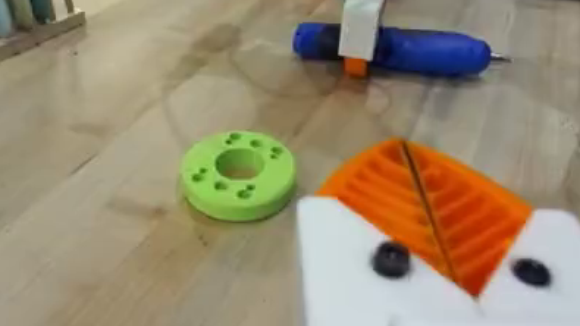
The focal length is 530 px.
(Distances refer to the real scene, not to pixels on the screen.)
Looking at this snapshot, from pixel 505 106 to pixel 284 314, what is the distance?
1.096ft

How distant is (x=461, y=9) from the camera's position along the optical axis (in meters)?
0.718

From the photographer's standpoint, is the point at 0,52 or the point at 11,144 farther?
the point at 0,52

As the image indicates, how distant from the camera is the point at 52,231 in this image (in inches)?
14.82

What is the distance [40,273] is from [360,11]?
1.098ft

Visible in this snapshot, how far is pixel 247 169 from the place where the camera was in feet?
1.396

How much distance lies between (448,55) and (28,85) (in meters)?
0.421

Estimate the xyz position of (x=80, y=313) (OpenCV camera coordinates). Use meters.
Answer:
(-0.128, 0.091, 0.328)

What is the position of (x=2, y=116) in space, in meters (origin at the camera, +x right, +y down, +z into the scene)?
(-0.261, -0.042, 0.475)

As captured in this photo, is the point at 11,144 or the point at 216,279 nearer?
the point at 216,279

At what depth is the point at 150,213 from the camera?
0.394 m

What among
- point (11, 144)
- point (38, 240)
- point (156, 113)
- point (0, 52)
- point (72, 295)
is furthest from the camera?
point (0, 52)

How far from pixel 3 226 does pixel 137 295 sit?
0.387 ft

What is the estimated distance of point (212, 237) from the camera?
38.1 cm

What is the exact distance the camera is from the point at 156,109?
0.496m

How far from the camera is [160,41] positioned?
59.9 cm

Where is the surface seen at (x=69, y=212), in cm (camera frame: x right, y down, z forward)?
(-16.1, 3.6, 39.1)

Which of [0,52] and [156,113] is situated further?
[0,52]

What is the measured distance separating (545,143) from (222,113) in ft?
0.977

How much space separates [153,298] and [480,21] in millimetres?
555

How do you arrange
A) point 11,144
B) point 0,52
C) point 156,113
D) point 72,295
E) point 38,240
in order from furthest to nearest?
point 0,52 → point 156,113 → point 11,144 → point 38,240 → point 72,295

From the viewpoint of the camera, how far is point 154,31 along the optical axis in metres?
0.617

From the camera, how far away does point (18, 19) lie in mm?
546
